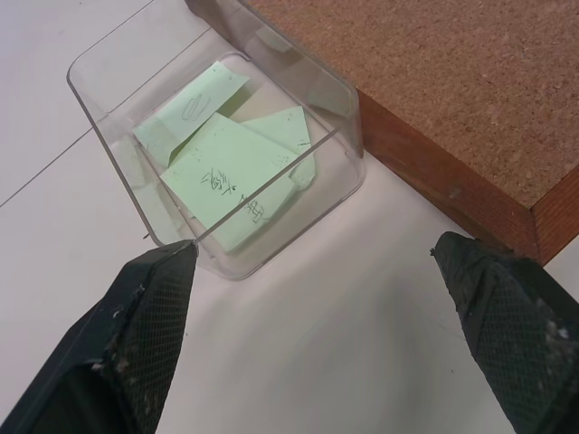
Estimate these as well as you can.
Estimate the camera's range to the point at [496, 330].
about 7.3 cm
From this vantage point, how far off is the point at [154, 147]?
about 22.8 cm
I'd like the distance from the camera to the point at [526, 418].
about 6.6 cm
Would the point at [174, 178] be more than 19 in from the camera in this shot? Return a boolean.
false
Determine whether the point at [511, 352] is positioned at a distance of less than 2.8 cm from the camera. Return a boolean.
false
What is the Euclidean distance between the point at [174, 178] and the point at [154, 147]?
about 3.3 cm
